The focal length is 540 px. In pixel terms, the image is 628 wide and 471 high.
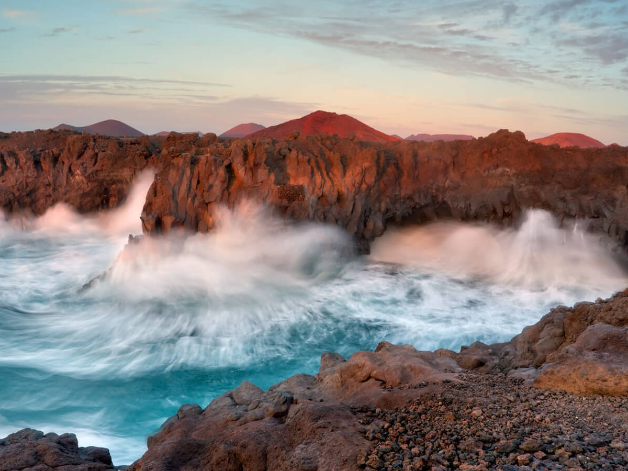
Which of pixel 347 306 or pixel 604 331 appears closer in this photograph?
pixel 604 331

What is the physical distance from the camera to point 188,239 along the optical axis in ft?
52.5

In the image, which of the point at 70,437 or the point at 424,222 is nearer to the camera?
the point at 70,437

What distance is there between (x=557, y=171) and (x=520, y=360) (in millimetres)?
12644

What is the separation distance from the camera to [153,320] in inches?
507

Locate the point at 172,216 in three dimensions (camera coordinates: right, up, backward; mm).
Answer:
(-4224, 556, -15802)

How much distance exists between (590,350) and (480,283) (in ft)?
35.1

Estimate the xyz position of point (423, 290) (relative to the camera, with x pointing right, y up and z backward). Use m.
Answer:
(3.00, -1.51, -15.05)

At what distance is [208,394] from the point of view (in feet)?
32.9

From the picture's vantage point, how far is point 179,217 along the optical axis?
1595cm

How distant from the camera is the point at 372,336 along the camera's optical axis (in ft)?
41.1

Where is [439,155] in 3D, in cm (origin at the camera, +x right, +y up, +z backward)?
(411, 263, -1806)

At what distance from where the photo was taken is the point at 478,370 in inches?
243

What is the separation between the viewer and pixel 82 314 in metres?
13.6

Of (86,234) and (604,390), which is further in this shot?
(86,234)

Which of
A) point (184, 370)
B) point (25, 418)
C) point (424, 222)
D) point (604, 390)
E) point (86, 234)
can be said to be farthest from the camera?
point (86, 234)

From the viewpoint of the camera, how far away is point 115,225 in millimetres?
22668

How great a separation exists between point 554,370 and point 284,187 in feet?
38.4

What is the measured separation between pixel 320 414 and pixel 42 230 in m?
21.8

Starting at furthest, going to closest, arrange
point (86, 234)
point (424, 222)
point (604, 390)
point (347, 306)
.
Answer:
point (86, 234)
point (424, 222)
point (347, 306)
point (604, 390)

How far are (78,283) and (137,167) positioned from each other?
7687mm

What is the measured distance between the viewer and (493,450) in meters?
3.54

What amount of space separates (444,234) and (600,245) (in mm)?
4445
